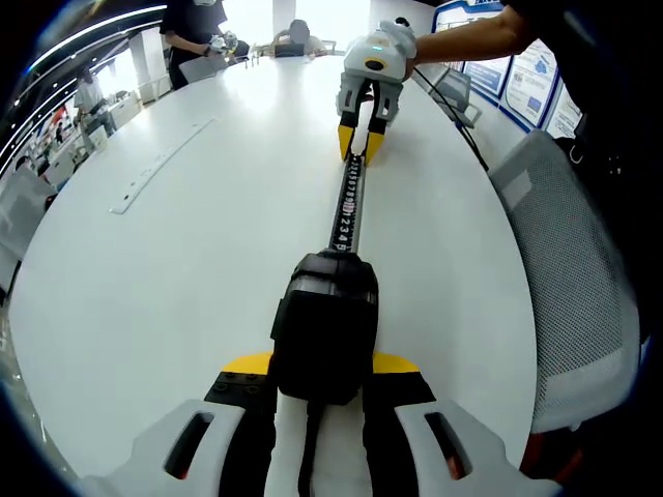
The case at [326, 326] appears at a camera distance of 0.079 metres.
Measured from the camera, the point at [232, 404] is 0.061 metres away.
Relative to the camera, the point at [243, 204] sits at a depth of 0.230 metres.
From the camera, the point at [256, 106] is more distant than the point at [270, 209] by 0.186 metres.
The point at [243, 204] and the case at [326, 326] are 0.196 metres apart.
